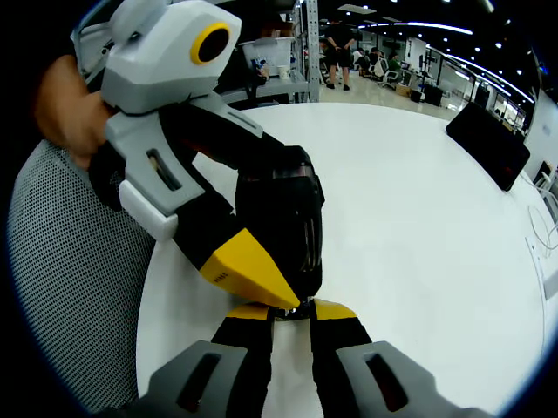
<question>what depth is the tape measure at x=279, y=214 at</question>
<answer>87 millimetres</answer>
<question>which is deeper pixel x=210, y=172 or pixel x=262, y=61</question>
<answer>pixel x=262, y=61</answer>
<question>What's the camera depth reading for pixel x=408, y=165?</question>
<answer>221 millimetres</answer>
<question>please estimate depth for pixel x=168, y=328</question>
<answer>111 millimetres</answer>
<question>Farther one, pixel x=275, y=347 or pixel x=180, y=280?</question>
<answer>pixel x=180, y=280</answer>
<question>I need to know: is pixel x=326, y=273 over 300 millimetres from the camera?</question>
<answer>no</answer>
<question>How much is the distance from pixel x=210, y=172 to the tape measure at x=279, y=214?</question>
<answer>189 millimetres</answer>
